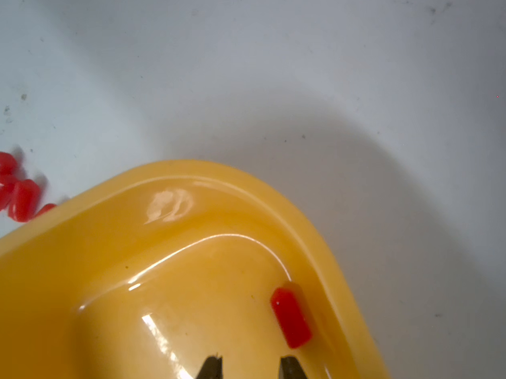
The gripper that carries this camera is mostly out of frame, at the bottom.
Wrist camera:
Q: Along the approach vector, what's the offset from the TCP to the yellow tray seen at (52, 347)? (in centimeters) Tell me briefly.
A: The yellow tray is 2.8 cm ahead.
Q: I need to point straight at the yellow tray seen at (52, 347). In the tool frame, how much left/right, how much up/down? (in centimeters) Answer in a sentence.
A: It's 9.5 cm to the left and 2.4 cm down in the gripper's frame.
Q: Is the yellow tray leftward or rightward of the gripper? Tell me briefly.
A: Left.
